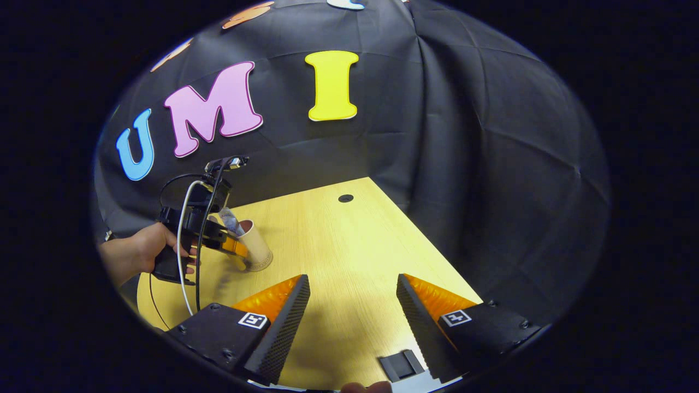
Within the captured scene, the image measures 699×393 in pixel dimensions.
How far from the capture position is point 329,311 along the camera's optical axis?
246 millimetres

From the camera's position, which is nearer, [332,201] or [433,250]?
[433,250]

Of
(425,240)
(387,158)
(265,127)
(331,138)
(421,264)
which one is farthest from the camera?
(387,158)

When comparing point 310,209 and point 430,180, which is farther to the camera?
point 430,180

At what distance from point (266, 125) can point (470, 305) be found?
63.3 cm

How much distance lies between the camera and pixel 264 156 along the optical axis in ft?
1.764

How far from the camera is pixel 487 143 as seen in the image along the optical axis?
38.5 cm

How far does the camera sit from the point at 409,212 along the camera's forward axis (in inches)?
29.95

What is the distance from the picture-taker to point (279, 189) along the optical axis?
641mm

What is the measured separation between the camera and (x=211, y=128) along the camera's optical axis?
1.280 ft

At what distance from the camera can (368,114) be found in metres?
0.535

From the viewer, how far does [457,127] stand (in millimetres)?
448

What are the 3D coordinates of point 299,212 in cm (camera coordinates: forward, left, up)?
(54.6, 16.4, -4.1)

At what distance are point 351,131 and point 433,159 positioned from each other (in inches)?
12.31

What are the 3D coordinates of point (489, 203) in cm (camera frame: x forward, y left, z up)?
(44.0, -45.4, -0.7)

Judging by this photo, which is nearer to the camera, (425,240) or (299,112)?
(425,240)

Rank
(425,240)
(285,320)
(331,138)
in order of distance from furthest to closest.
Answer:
1. (331,138)
2. (425,240)
3. (285,320)

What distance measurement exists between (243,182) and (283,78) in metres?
0.439

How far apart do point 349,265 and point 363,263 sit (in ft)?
0.101

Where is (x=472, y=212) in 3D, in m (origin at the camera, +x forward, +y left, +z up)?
(0.508, -0.429, -0.043)

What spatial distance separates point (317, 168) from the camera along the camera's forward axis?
24.82 inches

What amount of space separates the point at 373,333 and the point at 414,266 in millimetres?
172

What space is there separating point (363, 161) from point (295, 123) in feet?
0.984
